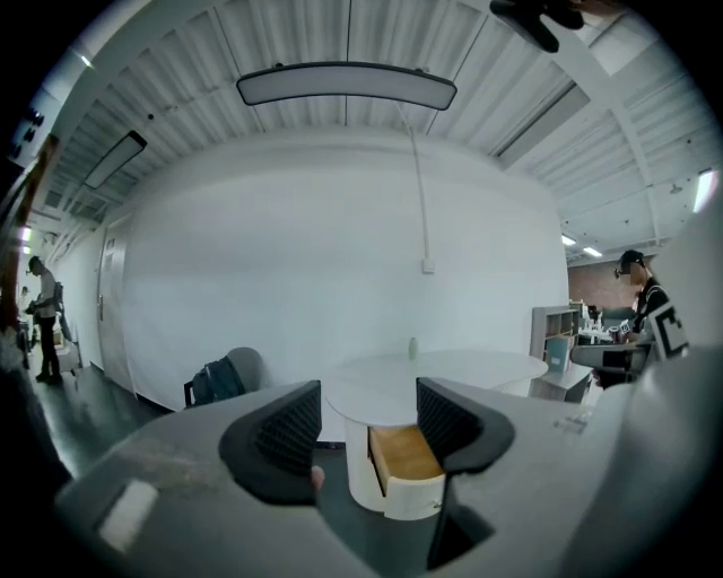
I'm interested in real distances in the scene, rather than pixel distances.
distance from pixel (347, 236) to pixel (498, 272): 1195 millimetres
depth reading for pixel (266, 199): 1001 millimetres
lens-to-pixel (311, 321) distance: 1001 millimetres
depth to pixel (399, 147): 1116 millimetres
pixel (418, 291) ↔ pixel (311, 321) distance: 702 millimetres
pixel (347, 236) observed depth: 1043 millimetres
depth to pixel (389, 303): 1050 millimetres
